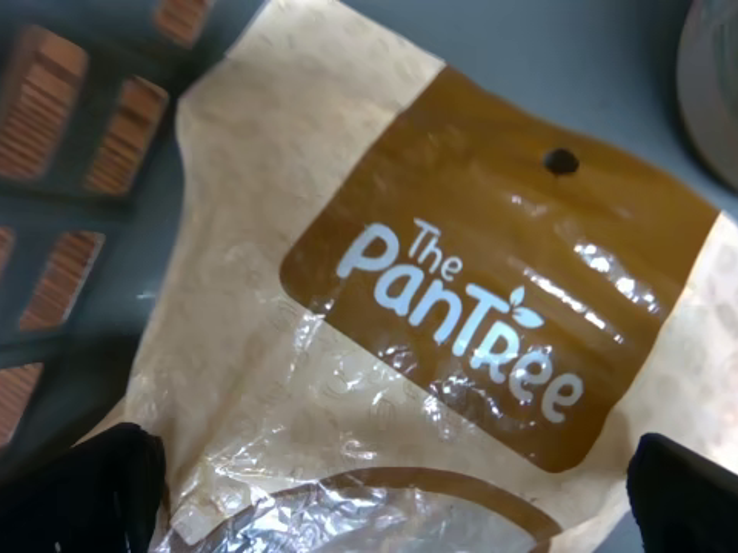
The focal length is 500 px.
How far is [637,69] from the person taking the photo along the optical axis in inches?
4.47

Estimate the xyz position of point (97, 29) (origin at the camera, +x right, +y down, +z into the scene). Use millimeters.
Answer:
(-47, -43, 89)

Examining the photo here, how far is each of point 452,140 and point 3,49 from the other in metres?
0.077

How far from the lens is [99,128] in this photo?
0.101 meters

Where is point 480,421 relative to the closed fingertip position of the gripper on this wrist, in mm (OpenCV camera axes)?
(18, -6, -1)

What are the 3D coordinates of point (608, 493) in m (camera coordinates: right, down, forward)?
(0.048, 0.044, 0.098)

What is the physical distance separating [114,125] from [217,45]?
0.030 m

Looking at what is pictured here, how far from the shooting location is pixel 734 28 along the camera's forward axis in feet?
0.305

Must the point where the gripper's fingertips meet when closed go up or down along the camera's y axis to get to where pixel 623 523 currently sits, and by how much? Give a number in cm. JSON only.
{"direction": "down", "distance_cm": 3.0}

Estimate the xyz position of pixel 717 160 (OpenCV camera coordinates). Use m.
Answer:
(0.079, -0.026, 0.109)

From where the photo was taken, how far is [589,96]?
0.116 meters

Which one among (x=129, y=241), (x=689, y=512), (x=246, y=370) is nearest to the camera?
(x=689, y=512)

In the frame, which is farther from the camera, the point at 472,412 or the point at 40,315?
the point at 40,315

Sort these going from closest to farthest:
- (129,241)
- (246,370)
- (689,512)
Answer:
(689,512)
(246,370)
(129,241)

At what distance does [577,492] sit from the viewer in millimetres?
97

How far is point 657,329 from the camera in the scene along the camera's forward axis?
9.7cm

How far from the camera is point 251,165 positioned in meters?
0.104

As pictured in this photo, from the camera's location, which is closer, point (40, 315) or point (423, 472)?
point (423, 472)

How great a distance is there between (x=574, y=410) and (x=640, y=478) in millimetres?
16

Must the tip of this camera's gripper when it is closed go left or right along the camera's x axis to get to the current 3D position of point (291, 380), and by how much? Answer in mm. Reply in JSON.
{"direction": "left", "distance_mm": 18}

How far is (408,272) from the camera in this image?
96mm

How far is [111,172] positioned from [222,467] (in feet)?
0.218

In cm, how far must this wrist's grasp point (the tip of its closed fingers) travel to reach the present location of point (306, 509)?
1.9

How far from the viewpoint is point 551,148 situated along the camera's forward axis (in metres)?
0.105

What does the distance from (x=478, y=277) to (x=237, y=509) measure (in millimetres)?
64
